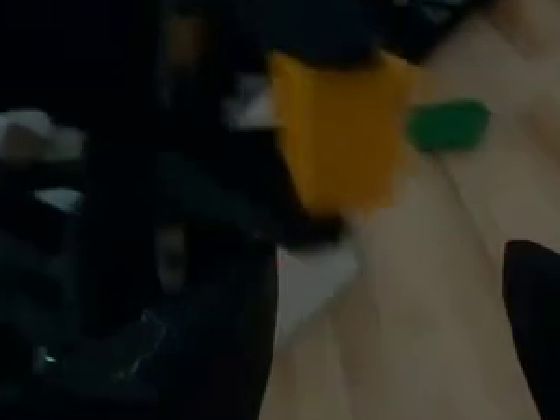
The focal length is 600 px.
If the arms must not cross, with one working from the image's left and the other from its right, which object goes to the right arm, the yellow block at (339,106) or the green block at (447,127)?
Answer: The green block
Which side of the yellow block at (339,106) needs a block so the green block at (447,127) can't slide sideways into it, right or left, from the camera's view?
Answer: Right
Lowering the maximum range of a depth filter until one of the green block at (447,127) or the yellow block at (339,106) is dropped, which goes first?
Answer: The green block
